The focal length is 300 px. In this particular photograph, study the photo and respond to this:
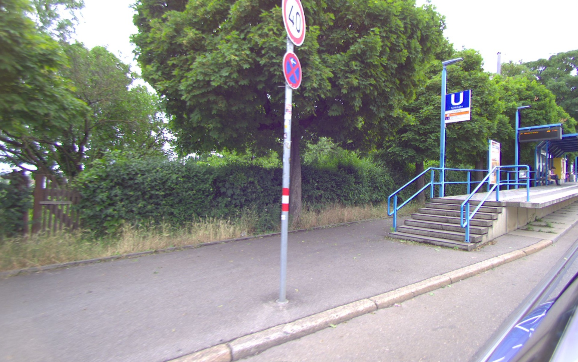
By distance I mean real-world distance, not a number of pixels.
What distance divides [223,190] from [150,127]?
3.94 meters

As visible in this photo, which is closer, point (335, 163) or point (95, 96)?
point (95, 96)

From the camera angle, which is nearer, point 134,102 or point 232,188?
point 232,188

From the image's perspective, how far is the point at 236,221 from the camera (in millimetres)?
7398

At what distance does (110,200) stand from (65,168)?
432 cm

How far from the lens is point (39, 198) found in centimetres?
557

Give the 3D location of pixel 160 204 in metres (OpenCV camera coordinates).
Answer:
(-2.80, 0.59, 6.74)

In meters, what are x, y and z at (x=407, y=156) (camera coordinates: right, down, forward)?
(4.93, -0.82, 12.08)

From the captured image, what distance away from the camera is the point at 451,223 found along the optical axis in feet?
23.6

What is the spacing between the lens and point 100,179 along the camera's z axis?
6062mm

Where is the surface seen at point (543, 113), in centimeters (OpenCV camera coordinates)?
(1406, -337, 1629)

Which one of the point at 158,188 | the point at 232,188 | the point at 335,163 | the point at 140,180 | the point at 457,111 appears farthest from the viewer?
the point at 335,163

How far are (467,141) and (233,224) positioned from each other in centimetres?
979

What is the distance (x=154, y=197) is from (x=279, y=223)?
354 centimetres

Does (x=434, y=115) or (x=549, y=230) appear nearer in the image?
(x=549, y=230)

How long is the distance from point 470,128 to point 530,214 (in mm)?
3621

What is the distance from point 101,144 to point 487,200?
10.4 m

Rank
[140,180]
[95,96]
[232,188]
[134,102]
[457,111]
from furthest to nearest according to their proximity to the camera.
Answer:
[134,102] > [457,111] > [95,96] > [232,188] > [140,180]

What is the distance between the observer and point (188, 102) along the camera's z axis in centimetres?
587

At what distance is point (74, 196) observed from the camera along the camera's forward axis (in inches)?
234

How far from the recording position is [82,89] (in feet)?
22.1

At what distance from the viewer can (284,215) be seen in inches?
375

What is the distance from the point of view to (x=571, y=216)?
425 inches
